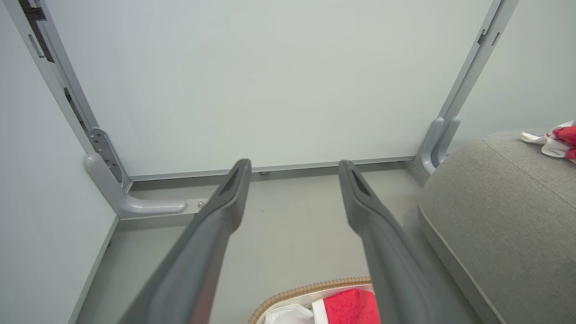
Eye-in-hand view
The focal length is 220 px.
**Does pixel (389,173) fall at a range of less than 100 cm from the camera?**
Yes.

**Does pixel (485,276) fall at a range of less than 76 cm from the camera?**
Yes.

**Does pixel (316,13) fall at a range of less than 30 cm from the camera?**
No.

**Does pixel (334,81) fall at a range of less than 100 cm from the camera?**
Yes.

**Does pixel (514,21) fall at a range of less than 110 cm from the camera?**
Yes.

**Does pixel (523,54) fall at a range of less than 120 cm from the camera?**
Yes.

